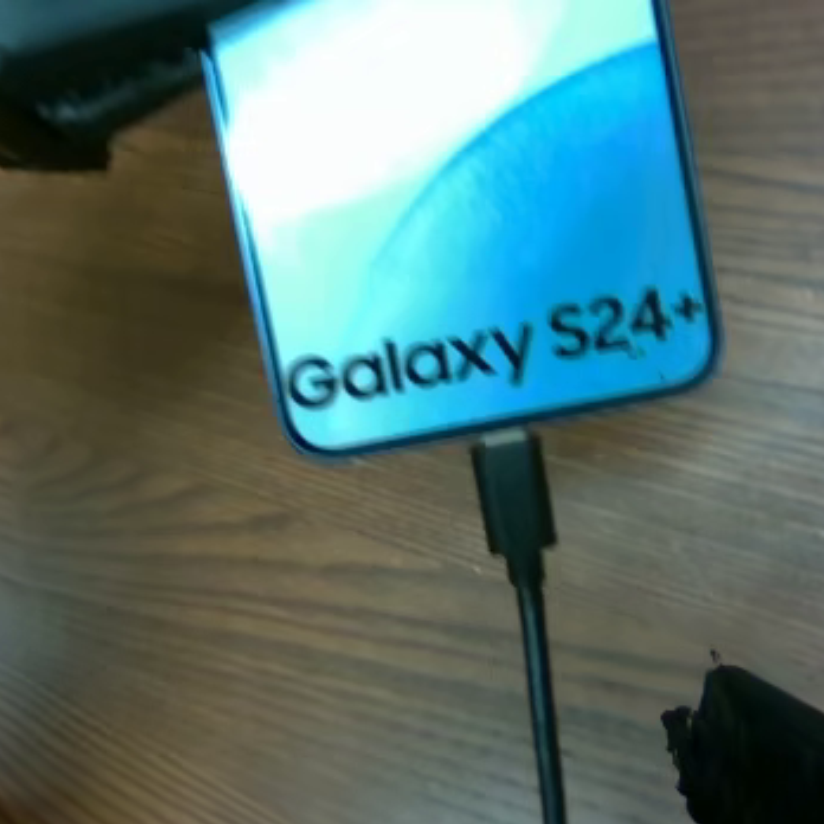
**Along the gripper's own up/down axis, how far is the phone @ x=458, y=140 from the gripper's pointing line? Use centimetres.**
Up 6.1cm.

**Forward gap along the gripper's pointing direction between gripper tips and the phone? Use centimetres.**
6.2cm.

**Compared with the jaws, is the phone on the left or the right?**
Right.

